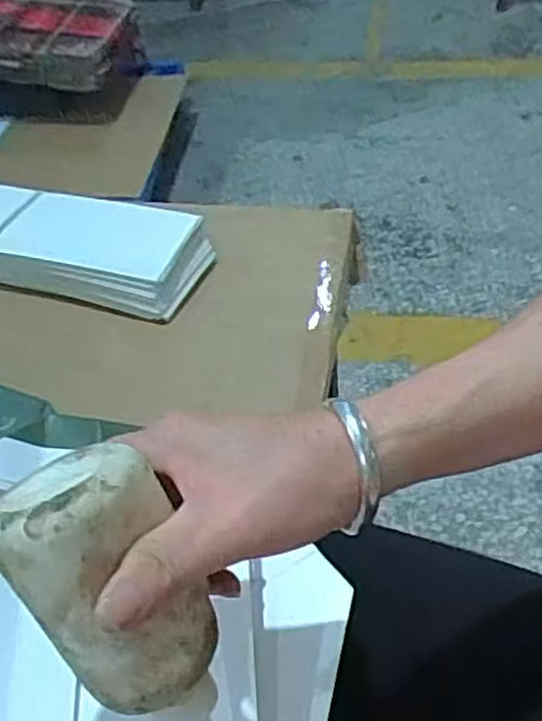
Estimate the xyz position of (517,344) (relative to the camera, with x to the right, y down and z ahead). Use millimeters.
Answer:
(100, -6, 322)

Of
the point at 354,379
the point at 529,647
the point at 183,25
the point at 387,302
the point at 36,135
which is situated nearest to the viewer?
the point at 529,647

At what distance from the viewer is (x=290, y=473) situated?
29.0 centimetres

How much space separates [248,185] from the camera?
2.101 meters

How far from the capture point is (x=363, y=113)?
2369 millimetres

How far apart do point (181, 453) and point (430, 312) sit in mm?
1510

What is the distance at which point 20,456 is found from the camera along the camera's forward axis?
405 millimetres

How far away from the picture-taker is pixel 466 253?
6.299ft

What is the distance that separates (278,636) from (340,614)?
35 mm

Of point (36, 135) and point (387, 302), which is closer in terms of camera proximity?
point (387, 302)

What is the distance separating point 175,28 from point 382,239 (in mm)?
1171

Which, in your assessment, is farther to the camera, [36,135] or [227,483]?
[36,135]

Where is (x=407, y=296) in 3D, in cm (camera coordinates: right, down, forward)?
(31.0, -14.3, 180.0)

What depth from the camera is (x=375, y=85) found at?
250.8 centimetres

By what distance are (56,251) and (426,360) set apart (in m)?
1.190

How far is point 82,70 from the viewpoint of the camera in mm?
1852

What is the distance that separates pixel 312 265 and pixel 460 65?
2.250 m

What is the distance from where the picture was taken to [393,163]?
222.3 centimetres

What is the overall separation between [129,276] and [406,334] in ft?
3.835

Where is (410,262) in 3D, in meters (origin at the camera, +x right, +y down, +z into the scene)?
(0.335, -0.233, 1.905)

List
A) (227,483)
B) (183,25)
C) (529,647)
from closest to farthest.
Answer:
(227,483) → (529,647) → (183,25)

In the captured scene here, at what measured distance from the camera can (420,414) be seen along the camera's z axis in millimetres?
307

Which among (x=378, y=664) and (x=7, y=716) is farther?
(x=378, y=664)
